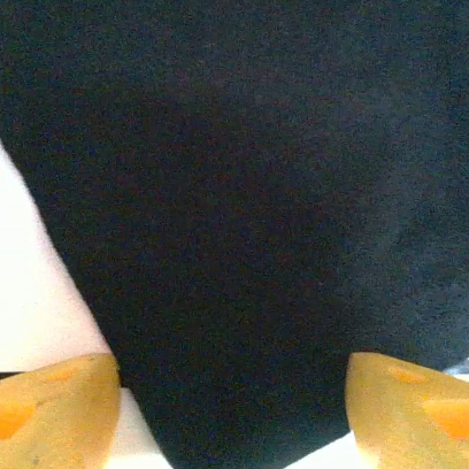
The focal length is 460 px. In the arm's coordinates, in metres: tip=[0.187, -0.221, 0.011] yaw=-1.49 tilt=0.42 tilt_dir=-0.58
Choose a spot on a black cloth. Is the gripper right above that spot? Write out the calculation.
Black cloth: pixel (299, 151)
Spot straight below the gripper: (226, 366)
Gap right in the image ≈ 0.016 m
Gap up in the image ≈ 0.046 m
Image right, in the arm's axes = (cos(yaw), sin(yaw)) = (cos(-1.49), sin(-1.49)) = (0.081, -0.997)
Image up, in the arm's axes = (-sin(yaw), cos(yaw)) = (0.997, 0.081)
Move = gap right × image right + gap up × image up = 0.016 × (0.081, -0.997) + 0.046 × (0.997, 0.081) = (0.047, -0.012) m
Target = tip + move = (0.187, -0.221) + (0.047, -0.012) = (0.234, -0.233) m
Length of the move = √(0.047² + (-0.012)²) = 0.049 m
Lined up (within 0.02 m)? 0.049 ≥ 0.02, so no
